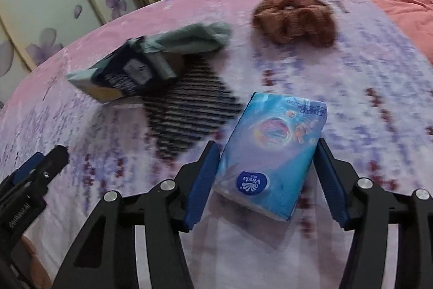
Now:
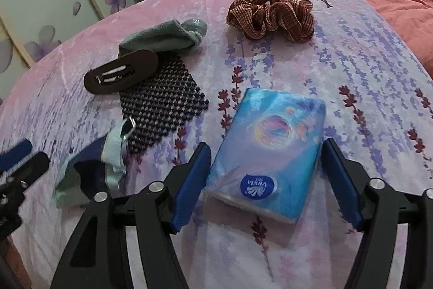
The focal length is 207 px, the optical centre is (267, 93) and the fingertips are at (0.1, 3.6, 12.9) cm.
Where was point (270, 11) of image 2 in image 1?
[297, 16]
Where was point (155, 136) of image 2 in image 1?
[187, 141]
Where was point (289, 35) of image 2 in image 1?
[316, 39]
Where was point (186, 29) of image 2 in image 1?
[212, 32]
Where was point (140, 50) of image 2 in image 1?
[163, 52]
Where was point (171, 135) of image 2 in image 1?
[204, 139]
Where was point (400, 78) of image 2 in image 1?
[417, 80]
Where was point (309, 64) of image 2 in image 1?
[337, 67]
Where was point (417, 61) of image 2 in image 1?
[430, 64]
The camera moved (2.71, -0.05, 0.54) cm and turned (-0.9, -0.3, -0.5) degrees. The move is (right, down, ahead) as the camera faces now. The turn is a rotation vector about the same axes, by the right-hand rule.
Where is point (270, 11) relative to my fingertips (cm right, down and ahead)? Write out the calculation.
Same point in image 1: (297, 16)
Lens distortion: small
Corrected for the turn = (297, 16) rotated by (0.9, 0.3, 0.5) degrees = (299, 12)
Shift in x = 299 - 270 = 29 px
Pixels from centre = 299 - 267 = 32 px
Depth = (focal length · move right - pixels from centre · move ahead) / shift = (207 · 2.71 - 32 · 0.54) / 29 = (560.97 - 17.28) / 29 = 543.69 / 29 = 18.7 cm
Right of the camera ≈ 0.3 cm
Down from the camera ≈ -7.8 cm
Offset = (right, down, depth) - fingertips = (0.3, -7.8, 18.7) - (0.1, 3.6, 12.9) = (0.2, -11.4, 5.8) cm
Would the fingertips close on that exact spot? no
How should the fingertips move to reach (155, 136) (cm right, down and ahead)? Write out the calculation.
Same point in image 1: (187, 141)
Lens distortion: too large to triangulate
Estimated depth ≈ 13.8 cm
Right of the camera ≈ -8.5 cm
Down from the camera ≈ 3.3 cm
Offset = (right, down, depth) - fingertips = (-8.5, 3.3, 13.8) - (0.1, 3.6, 12.9) = (-8.6, -0.3, 0.9) cm
Would the fingertips close on that exact spot? no
